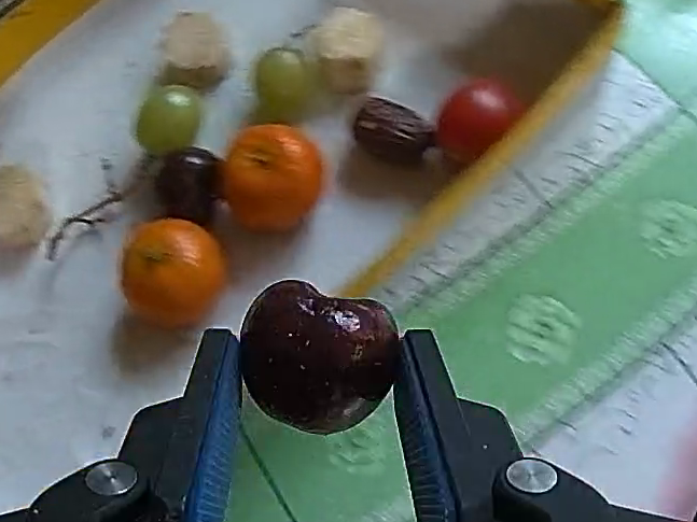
Q: Would shifting the orange near <170, 262> to the left, in the camera's view, reduce its clearance from the dark fruit near <320, 358>?
A: no
Q: If the orange near <170, 262> gets towed away from the middle of the image, which side goes last, left or right?
A: right
Q: To make 'the orange near <170, 262> is ___ the camera than the dark fruit near <320, 358>' true, which would you put in the blank, farther from or closer to?
A: farther from
